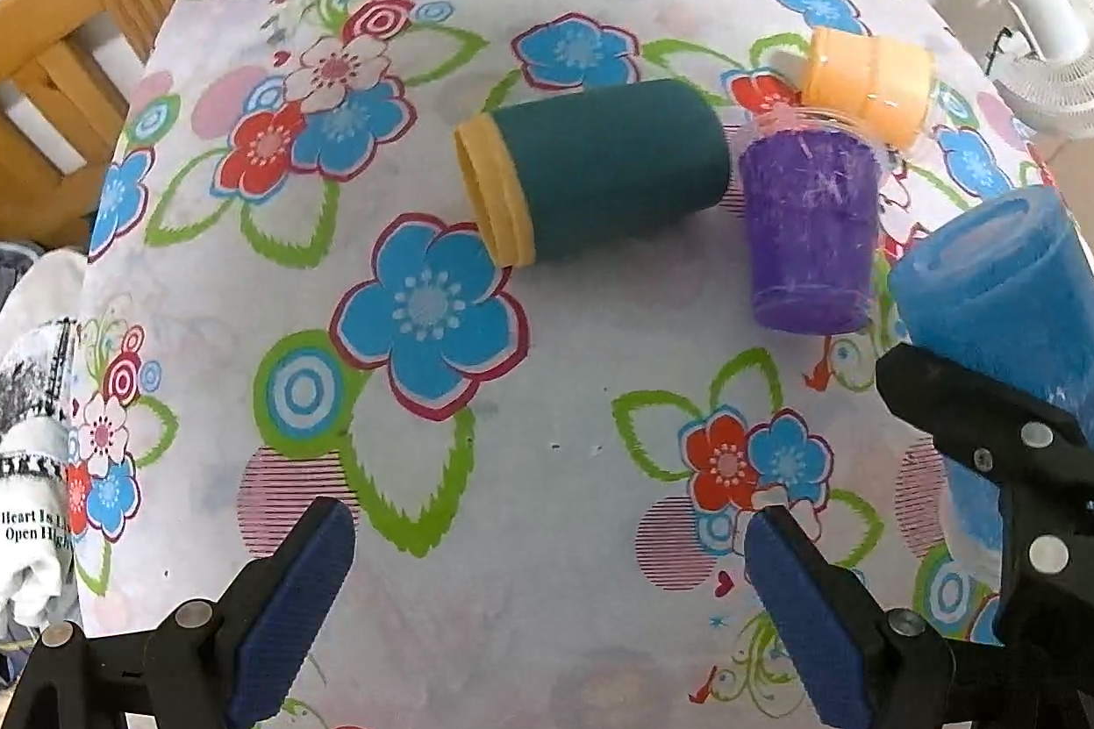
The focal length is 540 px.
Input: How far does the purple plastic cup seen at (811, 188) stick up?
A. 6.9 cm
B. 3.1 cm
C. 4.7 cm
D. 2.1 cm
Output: A.
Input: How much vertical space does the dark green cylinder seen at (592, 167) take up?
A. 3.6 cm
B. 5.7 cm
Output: B.
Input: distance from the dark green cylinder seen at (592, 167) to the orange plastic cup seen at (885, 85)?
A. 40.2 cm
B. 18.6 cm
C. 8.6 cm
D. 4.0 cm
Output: B.
